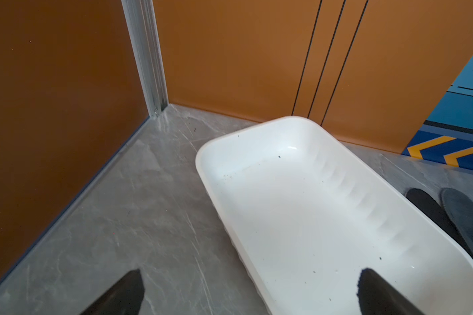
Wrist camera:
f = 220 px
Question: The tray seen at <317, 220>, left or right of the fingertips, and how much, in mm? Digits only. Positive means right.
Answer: 107

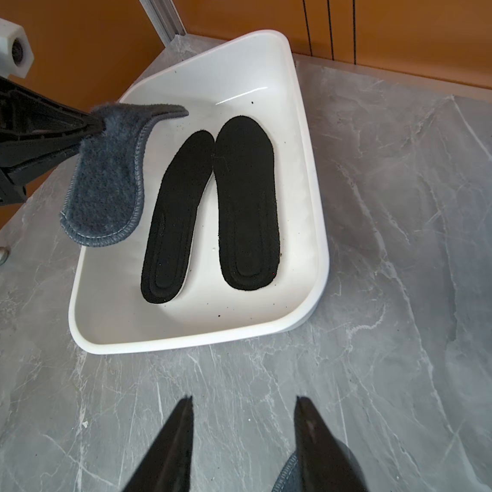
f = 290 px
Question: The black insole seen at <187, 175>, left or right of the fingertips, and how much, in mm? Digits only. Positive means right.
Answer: -77

